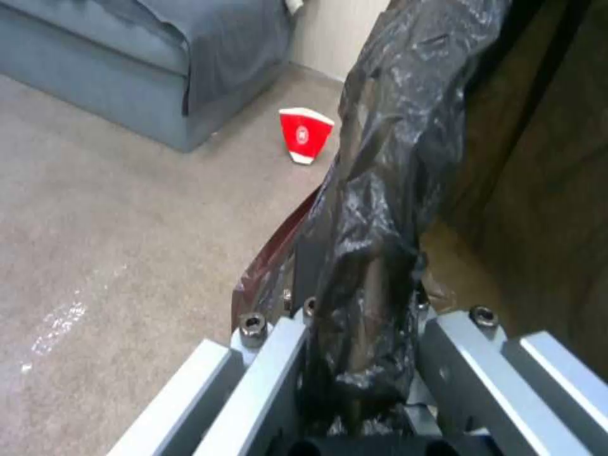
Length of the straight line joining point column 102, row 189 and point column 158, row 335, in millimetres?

347 mm.

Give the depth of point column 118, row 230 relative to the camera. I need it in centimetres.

62.5 cm.

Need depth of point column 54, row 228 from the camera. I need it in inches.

23.5 in.

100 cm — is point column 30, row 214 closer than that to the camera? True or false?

True.

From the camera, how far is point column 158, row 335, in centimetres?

50.2 cm.

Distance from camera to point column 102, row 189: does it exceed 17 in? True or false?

True.

